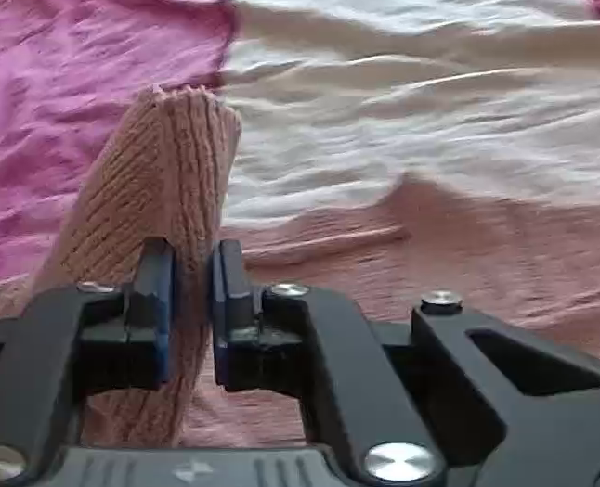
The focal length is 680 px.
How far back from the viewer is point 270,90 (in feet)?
1.59

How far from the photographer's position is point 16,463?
59mm

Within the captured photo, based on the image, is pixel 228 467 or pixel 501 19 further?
pixel 501 19

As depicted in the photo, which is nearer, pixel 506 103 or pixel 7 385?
pixel 7 385

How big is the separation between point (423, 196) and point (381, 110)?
0.12 metres

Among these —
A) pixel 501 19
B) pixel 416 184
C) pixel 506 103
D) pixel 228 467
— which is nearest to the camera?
pixel 228 467

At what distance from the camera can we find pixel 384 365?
83 millimetres

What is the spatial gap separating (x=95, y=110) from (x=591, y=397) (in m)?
0.51

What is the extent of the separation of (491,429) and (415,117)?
0.38 m

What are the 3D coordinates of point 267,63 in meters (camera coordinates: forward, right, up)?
(0.509, -0.023, 0.135)

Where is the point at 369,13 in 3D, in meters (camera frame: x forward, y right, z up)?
(0.531, 0.058, 0.181)

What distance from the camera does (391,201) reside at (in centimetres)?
35.6

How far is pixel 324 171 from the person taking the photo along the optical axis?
40.9cm

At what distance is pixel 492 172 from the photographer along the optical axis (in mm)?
369

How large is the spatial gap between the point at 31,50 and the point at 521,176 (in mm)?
530

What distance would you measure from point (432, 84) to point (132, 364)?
14.91 inches

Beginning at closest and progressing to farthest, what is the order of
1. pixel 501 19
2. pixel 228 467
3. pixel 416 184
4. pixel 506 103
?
pixel 228 467
pixel 416 184
pixel 506 103
pixel 501 19

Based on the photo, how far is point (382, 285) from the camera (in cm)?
32.2

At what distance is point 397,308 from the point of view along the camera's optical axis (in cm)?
30.6

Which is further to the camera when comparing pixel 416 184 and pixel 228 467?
pixel 416 184

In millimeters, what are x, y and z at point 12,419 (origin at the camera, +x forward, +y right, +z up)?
(65, -28, -19)

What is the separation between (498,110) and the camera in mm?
410
